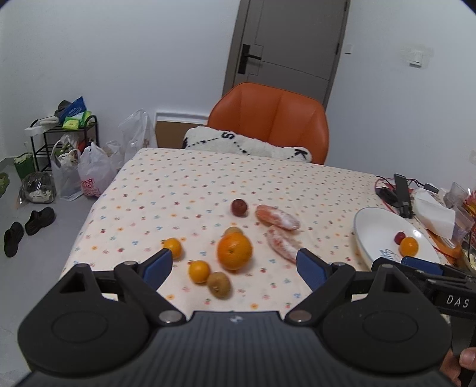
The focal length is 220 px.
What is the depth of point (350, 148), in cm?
141.7
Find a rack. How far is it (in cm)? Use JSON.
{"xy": [91, 123], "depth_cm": 139.7}
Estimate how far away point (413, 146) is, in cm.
86.8
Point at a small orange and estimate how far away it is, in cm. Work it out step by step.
Location: (199, 269)
Edges: (188, 271), (210, 271)
Size in pixels = 210 - 188 = 22 px
Real size ≈ 2.3 cm
Depth = focal length × real size / size in pixels = 220 × 2.3 / 22 = 23.0 cm
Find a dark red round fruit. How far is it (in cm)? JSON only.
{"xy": [238, 204], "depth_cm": 33.6}
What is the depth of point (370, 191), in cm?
51.7
